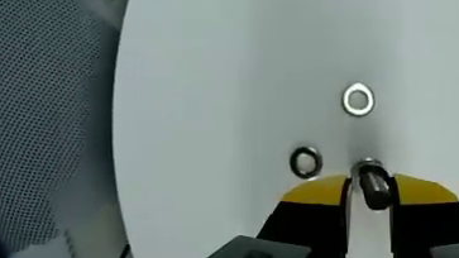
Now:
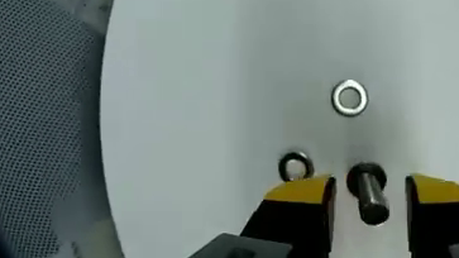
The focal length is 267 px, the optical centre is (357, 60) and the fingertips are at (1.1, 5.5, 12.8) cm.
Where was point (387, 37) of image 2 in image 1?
[393, 46]
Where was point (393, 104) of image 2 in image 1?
[397, 107]
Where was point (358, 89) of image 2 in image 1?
[366, 92]
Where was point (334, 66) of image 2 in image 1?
[343, 70]
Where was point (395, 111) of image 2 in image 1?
[398, 114]
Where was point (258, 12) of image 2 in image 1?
[275, 16]
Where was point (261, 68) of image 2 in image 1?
[275, 69]
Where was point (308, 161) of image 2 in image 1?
[317, 156]
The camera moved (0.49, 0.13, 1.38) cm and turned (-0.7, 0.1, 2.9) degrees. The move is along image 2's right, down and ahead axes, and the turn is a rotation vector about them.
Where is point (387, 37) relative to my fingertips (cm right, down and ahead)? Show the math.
In image 1: (393, 46)
Lens distortion: small
With the camera's turn undone = (393, 46) rotated by (0.7, -0.1, -2.9) degrees = (392, 41)
Disparity in x = 392 − 387 = 5 px, too small to triangulate
Estimated depth ≈ 14.9 cm
Right of the camera = (x − centre x) × depth ÷ focal length = (387 − 357) × 14.9 ÷ 267 = 1.7 cm
Down from the camera = (y − centre y) × depth ÷ focal length = (37 − 60) × 14.9 ÷ 267 = -1.3 cm
From the fingertips = (right, down, depth) − fingertips = (1.7, -1.3, 14.9) − (1.1, 5.5, 12.8) = (0.6, -6.8, 2.1) cm
Between the fingers? no
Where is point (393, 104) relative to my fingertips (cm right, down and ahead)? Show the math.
In image 1: (397, 107)
Lens distortion: small
With the camera's turn undone = (397, 107) rotated by (0.7, -0.1, -2.9) degrees = (399, 102)
Disparity in x = 399 − 393 = 6 px, too small to triangulate
Estimated depth ≈ 14.0 cm
Right of the camera = (x − centre x) × depth ÷ focal length = (393 − 357) × 14.0 ÷ 267 = 1.9 cm
Down from the camera = (y − centre y) × depth ÷ focal length = (104 − 60) × 14.0 ÷ 267 = 2.3 cm
From the fingertips = (right, down, depth) − fingertips = (1.9, 2.3, 14.0) − (1.1, 5.5, 12.8) = (0.8, -3.2, 1.2) cm
Between the fingers? no
